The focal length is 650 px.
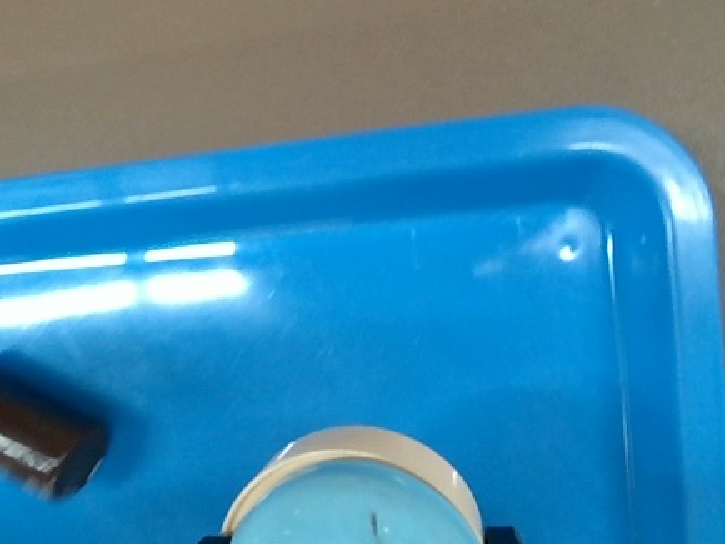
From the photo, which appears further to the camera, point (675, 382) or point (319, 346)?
point (319, 346)

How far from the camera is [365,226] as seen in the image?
0.224 metres

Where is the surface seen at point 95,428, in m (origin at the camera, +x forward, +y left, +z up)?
(0.237, 0.097, -0.057)

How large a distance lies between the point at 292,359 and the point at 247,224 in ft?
0.163

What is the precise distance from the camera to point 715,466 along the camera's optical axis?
0.577 feet

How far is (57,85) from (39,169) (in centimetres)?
3.2

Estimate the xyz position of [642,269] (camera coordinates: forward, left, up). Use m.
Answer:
(0.192, -0.085, 0.001)

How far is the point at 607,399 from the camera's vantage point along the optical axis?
20.8cm

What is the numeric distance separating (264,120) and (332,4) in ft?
0.152

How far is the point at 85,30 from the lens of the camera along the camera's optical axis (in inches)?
9.77

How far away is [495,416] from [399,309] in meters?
0.049

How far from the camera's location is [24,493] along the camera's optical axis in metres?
0.251

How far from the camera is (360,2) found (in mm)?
229

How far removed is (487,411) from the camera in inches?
8.50

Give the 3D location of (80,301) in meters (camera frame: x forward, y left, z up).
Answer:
(0.245, 0.105, -0.011)

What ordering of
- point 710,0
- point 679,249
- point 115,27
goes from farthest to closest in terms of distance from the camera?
point 115,27 > point 710,0 > point 679,249

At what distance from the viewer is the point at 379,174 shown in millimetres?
193

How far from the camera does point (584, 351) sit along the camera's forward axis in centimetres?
21.0

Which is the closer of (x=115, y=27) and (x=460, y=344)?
(x=460, y=344)

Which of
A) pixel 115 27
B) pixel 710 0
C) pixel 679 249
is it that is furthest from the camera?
pixel 115 27

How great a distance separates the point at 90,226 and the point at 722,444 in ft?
0.685

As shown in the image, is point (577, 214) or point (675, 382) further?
point (577, 214)

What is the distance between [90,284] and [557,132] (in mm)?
173
